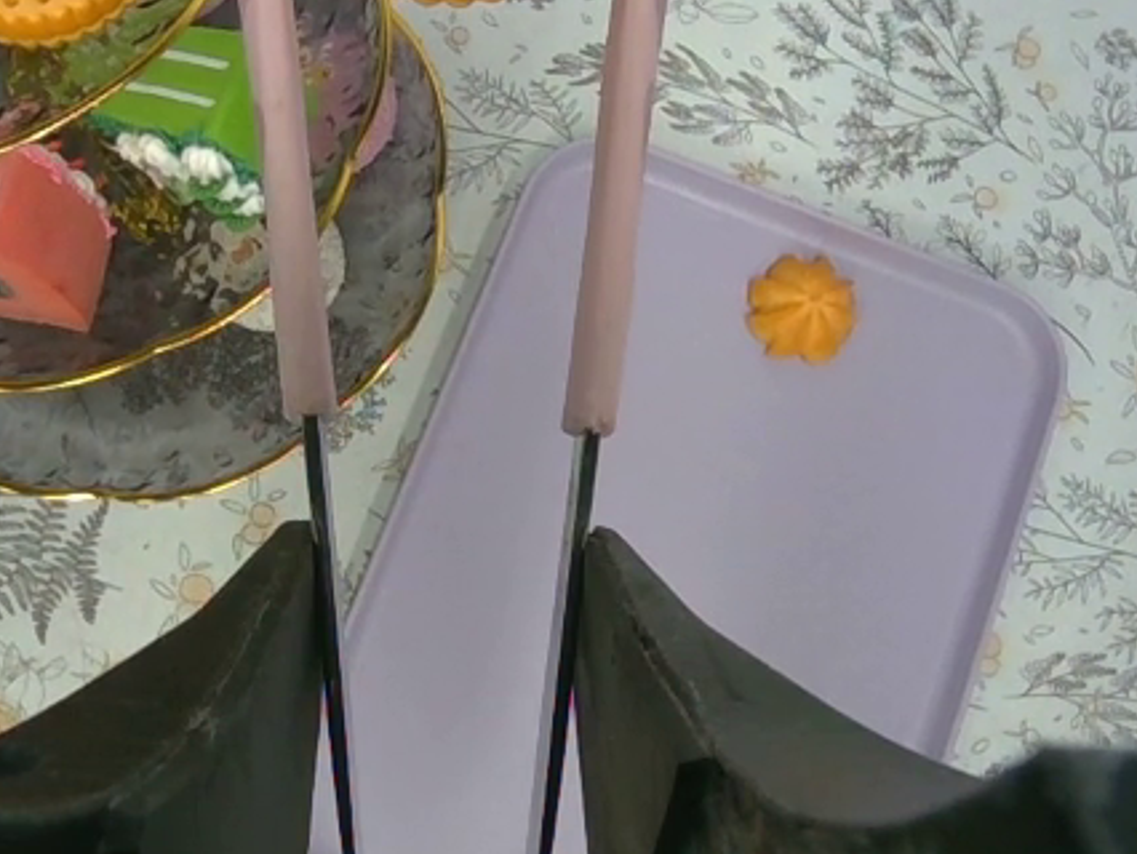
Would the small orange pastry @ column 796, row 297 have to shift to the right or to the left to be centred horizontally in the shot? -> Left.
The gripper's maximum opening is 0.9 inches. Is the small orange pastry narrow enough to go between the fingers? (Y/N) -> N.
Ignoring left and right, is the lilac tray @ column 818, row 489 up or down from the small orange pastry in the picture? -> Down.
